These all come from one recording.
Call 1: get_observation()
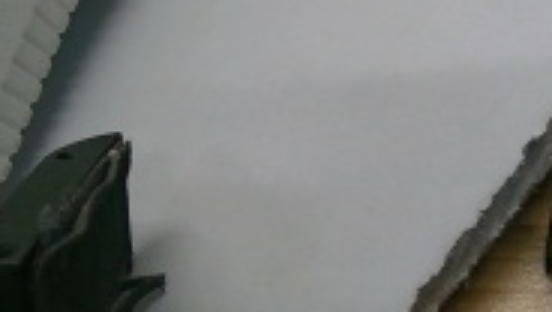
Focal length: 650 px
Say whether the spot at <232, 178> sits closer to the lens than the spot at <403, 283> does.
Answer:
no
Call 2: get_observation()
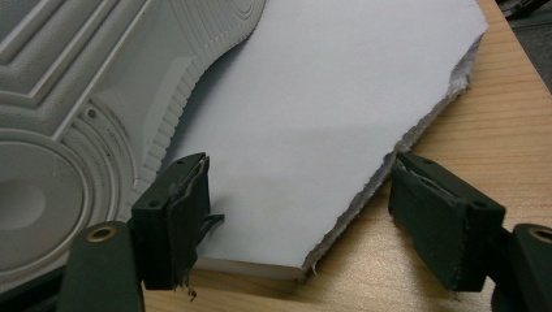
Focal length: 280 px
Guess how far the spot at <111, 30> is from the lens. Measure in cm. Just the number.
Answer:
9.6
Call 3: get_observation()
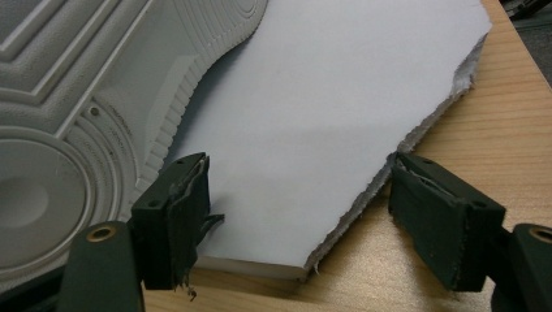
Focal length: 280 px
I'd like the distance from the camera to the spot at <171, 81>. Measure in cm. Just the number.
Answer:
12.1
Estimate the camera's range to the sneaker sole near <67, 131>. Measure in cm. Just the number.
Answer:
8.4
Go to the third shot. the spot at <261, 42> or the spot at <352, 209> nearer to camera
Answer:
spot at <352, 209>
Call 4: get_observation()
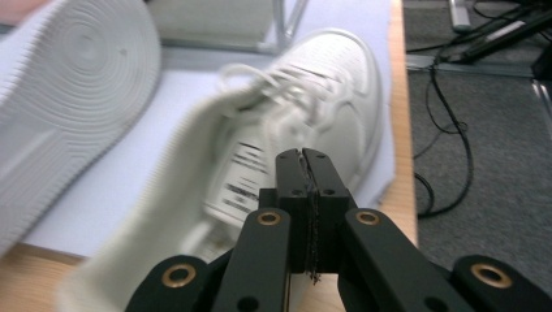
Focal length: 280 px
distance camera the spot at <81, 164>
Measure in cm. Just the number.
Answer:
24.6
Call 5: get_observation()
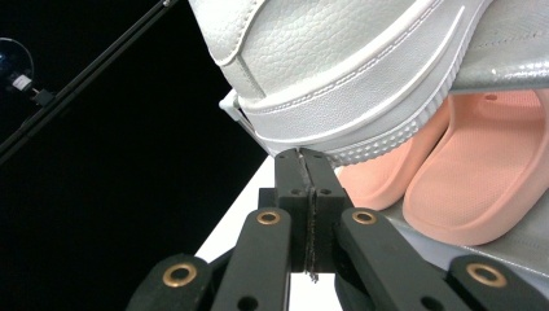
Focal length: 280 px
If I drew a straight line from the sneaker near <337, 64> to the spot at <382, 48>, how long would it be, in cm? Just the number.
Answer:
1.4
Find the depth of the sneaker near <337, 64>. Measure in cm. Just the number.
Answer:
9.0
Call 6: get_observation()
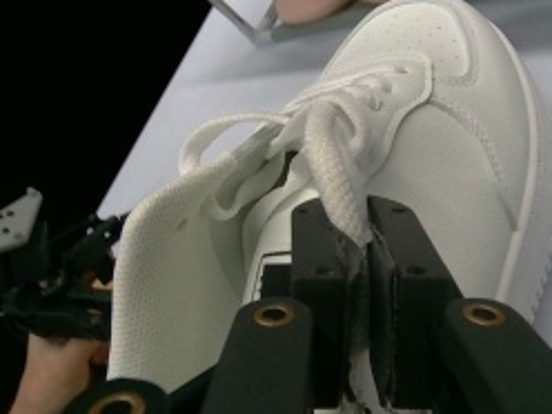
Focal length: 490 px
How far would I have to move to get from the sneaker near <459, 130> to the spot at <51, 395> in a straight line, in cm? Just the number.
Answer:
34.3
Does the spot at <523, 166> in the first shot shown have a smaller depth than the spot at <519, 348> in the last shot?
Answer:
no
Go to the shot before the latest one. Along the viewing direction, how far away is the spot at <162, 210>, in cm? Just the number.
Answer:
113.1
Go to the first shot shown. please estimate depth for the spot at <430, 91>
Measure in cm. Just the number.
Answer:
11.1
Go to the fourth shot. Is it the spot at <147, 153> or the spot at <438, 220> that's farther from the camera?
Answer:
spot at <438, 220>
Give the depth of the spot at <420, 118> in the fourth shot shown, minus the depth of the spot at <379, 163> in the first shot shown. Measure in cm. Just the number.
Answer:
96.1
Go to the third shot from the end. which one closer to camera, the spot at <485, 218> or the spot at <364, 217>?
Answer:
spot at <364, 217>
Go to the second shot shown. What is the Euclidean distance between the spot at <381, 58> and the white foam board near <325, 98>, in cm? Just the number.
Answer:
3.4
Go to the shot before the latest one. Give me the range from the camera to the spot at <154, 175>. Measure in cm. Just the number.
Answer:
109.2
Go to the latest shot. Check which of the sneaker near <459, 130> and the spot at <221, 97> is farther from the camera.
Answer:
spot at <221, 97>
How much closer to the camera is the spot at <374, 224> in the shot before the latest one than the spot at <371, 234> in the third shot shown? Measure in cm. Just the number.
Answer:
3.6
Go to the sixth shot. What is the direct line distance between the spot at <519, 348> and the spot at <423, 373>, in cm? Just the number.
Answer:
1.9
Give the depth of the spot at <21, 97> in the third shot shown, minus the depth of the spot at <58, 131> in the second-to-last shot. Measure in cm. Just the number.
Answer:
-83.3
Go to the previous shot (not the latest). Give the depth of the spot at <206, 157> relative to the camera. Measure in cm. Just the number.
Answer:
119.0
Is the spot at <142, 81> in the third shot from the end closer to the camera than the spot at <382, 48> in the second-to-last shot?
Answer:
no
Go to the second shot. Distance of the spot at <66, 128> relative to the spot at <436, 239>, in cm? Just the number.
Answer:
10.7
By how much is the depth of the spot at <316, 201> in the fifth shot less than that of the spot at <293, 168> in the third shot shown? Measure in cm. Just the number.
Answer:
3.0
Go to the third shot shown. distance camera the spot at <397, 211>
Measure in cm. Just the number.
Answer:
9.0
